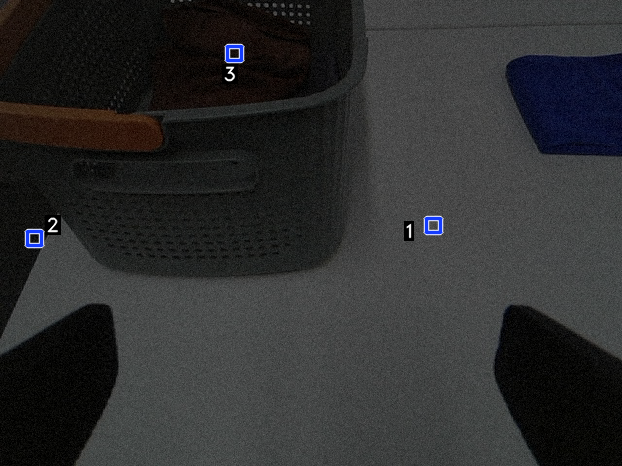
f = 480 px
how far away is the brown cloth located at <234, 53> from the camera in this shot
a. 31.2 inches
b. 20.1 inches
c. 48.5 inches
b.
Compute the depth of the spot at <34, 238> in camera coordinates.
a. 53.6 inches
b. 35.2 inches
a.
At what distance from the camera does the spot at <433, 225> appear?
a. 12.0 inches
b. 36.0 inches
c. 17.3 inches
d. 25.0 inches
c.
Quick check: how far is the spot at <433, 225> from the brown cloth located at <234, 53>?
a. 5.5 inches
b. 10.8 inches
b.
